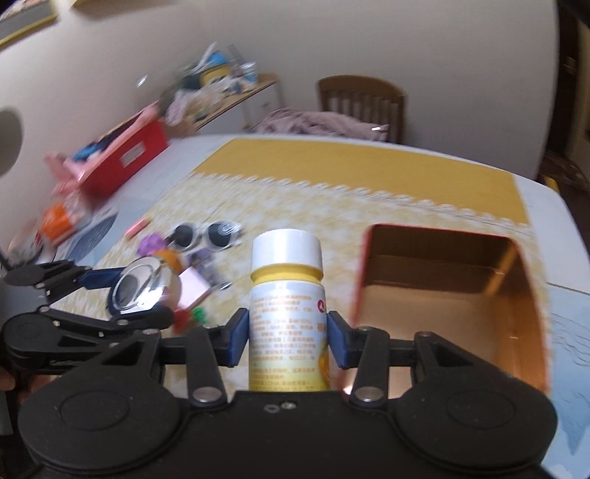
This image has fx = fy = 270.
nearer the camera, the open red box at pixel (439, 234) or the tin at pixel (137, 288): The tin
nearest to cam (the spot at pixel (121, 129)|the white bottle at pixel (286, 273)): The white bottle at pixel (286, 273)
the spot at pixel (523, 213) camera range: 13 inches
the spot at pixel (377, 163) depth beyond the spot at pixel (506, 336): 10 inches
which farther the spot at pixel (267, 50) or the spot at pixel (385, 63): The spot at pixel (267, 50)
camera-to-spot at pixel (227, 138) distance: 28 inches
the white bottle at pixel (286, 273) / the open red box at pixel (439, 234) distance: 8 inches
